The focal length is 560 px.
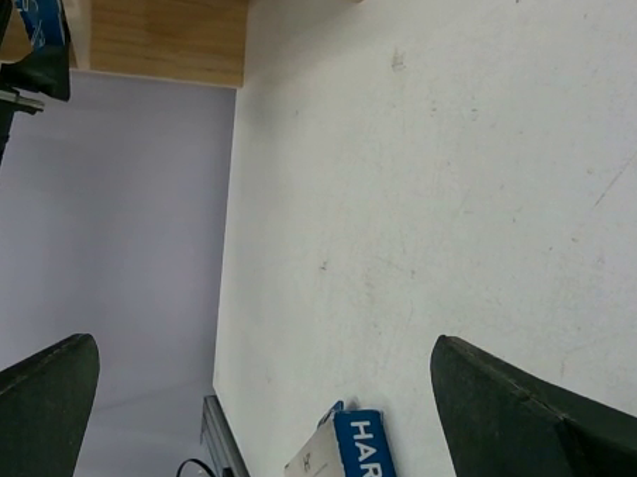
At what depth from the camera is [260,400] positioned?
0.604m

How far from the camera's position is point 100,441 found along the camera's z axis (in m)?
0.858

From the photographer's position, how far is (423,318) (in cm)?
31.1

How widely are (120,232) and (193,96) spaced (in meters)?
0.230

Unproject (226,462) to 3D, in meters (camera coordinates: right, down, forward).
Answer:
(-0.126, 0.307, 0.738)

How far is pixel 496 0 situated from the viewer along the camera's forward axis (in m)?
0.270

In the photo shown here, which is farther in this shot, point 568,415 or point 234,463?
point 234,463

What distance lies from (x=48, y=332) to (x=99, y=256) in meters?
0.140

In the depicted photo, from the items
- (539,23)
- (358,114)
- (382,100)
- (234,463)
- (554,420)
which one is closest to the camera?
(554,420)

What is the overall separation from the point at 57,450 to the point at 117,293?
29.74 inches

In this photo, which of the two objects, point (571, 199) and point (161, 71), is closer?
point (571, 199)

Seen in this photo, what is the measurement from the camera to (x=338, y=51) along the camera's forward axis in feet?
1.463

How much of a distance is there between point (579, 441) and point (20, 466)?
9.4cm

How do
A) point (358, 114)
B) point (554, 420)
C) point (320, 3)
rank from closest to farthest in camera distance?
1. point (554, 420)
2. point (358, 114)
3. point (320, 3)

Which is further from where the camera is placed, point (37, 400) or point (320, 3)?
point (320, 3)

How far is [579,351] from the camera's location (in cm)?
21.2

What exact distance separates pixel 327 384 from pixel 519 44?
27.8cm

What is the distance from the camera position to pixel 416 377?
313 mm

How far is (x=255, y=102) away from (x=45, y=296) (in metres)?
0.424

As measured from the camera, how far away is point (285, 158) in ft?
1.848

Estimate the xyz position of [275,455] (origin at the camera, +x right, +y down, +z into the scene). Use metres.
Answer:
(-0.043, 0.218, 0.546)

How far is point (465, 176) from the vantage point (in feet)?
0.931

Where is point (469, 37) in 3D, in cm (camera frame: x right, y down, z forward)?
(7.4, -9.9, 28.6)
